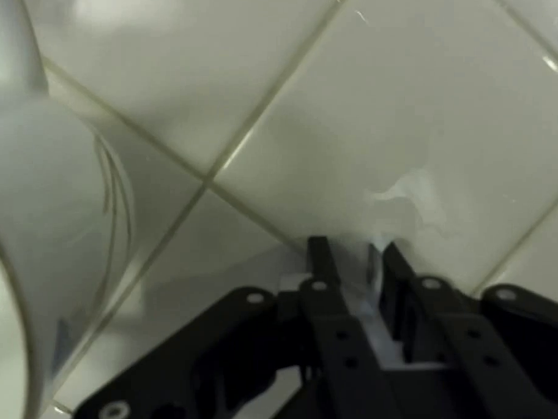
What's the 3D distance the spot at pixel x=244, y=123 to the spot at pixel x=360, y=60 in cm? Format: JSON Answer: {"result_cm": 4.6}
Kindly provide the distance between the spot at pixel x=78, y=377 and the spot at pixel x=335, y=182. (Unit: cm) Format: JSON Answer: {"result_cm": 12.9}
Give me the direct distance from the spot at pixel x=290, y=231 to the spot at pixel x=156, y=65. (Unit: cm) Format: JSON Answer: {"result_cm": 7.6}
